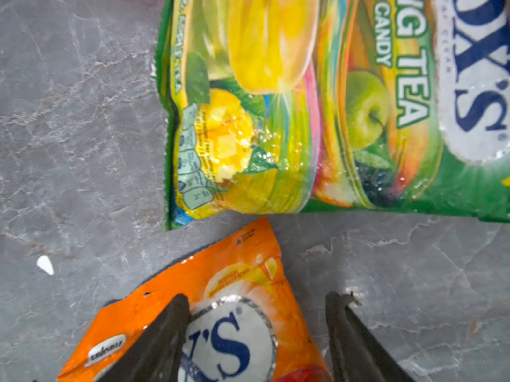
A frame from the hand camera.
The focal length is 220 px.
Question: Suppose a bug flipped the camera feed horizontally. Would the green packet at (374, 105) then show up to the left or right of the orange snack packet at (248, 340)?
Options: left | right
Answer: left

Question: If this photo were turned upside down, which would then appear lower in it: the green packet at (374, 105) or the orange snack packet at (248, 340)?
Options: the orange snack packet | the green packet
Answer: the green packet

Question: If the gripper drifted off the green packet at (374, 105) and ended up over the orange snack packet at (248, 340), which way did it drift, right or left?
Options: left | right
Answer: left

